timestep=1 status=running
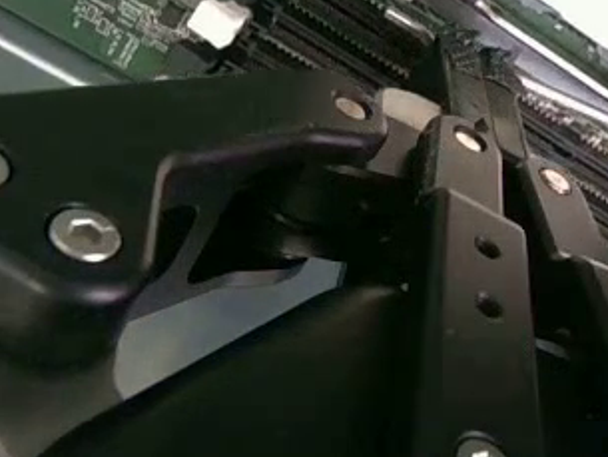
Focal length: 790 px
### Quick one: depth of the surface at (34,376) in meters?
Approx. 0.074 m.

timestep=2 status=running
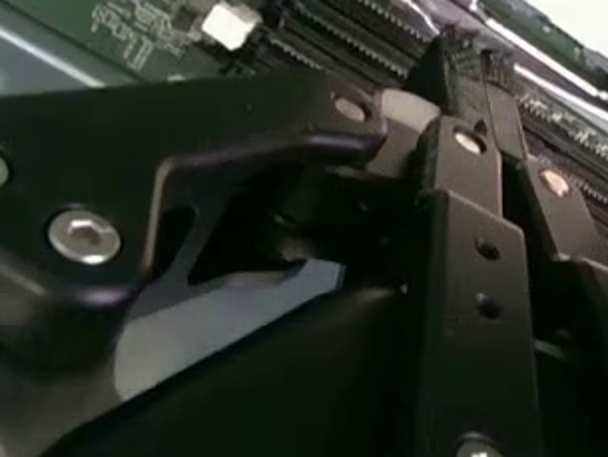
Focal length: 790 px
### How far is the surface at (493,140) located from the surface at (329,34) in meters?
Approx. 0.058 m.

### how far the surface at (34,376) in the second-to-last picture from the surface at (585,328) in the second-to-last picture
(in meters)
Approx. 0.059 m.

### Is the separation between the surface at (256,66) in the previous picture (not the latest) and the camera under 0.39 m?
Yes.

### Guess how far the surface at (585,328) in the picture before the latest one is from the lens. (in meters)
Approx. 0.092 m.

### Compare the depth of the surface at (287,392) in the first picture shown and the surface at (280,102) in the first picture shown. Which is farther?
The surface at (280,102) in the first picture shown.

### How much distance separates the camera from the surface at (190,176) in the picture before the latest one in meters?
Approx. 0.090 m.

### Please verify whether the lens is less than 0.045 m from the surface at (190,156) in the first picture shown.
No.

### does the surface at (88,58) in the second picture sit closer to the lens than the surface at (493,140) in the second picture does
No.

